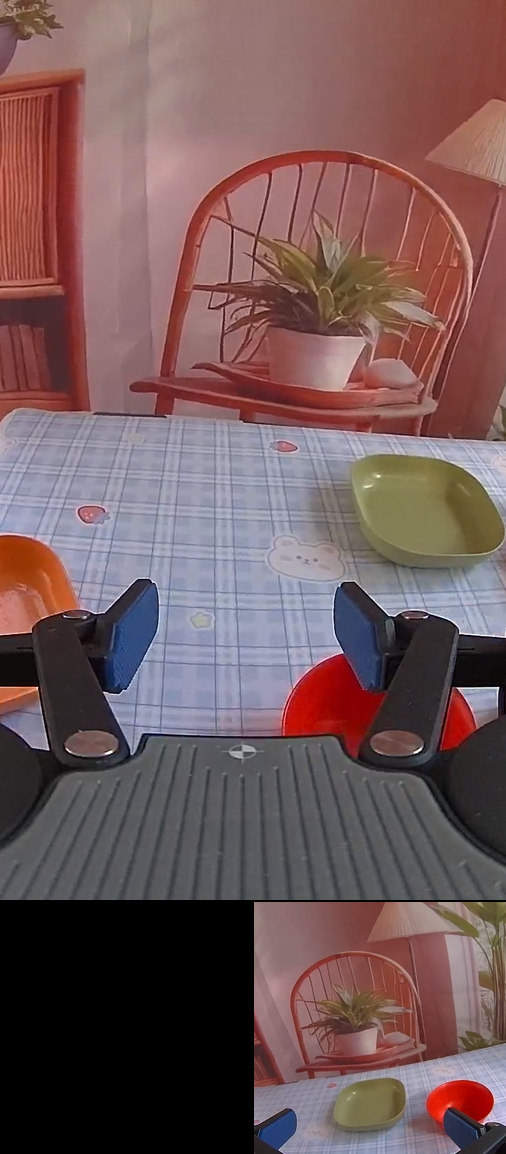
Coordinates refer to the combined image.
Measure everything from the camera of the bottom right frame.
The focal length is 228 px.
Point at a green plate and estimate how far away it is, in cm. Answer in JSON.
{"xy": [370, 1105], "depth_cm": 48.6}
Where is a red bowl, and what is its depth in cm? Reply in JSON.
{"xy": [459, 1101], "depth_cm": 40.9}
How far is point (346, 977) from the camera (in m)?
0.66
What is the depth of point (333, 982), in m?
0.66
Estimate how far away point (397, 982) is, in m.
0.66
